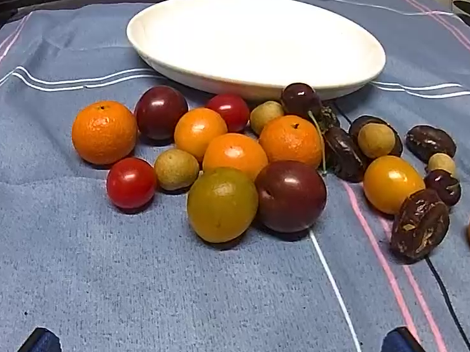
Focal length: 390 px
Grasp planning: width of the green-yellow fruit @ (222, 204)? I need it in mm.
36 mm
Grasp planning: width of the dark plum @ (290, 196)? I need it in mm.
38 mm
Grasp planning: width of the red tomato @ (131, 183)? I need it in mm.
30 mm
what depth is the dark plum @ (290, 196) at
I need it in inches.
The dark plum @ (290, 196) sits about 8.1 in away.
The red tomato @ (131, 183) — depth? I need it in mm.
It's roughly 219 mm from the lens.
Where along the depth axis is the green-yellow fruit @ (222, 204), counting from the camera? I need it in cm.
19.6 cm from the camera.
